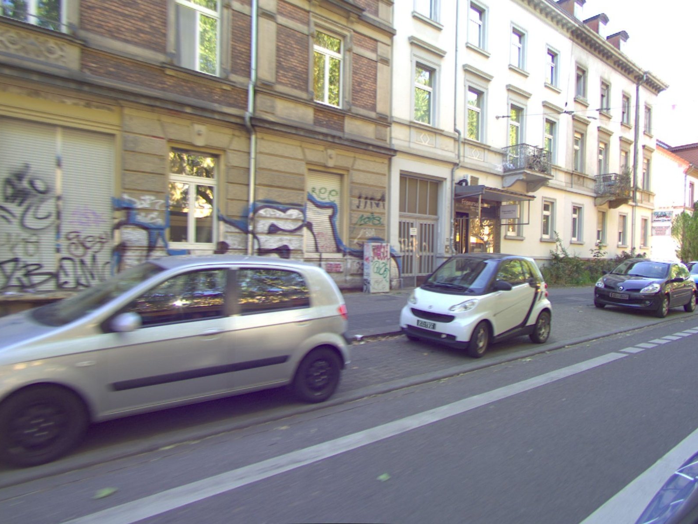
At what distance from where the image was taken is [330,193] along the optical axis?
12559 mm

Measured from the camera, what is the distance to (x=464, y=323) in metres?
6.57

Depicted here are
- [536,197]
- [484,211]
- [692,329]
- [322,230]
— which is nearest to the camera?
[692,329]

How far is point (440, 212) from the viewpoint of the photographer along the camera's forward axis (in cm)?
1558

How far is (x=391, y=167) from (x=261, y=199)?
4799 mm

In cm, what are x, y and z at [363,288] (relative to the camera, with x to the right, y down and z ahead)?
(44, 78, 1302)

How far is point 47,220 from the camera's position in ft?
28.0

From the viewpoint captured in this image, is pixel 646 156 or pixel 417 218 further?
pixel 646 156

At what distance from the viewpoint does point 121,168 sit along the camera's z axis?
29.8ft

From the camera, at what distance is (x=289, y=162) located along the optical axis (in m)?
11.4

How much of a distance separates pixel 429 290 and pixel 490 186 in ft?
28.9

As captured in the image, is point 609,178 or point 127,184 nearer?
point 127,184

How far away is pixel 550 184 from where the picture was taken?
2023cm

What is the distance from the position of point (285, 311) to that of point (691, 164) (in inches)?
1516

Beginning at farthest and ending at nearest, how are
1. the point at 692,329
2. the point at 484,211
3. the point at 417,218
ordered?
1. the point at 484,211
2. the point at 417,218
3. the point at 692,329

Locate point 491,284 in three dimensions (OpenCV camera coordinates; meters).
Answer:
(2.24, 0.34, 6.83)

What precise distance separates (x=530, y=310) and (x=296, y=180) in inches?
262

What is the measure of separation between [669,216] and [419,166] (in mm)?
22205

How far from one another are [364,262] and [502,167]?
8294mm

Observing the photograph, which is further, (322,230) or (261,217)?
(322,230)

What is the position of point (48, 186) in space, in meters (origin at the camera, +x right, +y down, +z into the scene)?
(-5.98, -1.44, 8.49)

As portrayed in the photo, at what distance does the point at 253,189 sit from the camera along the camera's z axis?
35.4 feet

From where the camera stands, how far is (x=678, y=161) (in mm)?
32831
